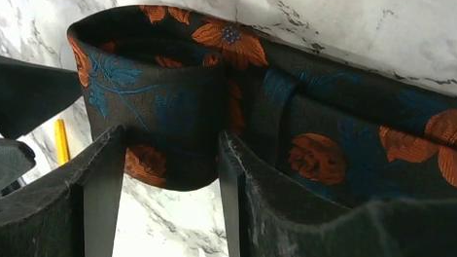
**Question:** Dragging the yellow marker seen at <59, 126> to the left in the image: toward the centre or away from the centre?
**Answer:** away from the centre

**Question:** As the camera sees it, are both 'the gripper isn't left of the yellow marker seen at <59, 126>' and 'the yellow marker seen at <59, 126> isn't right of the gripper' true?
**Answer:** yes

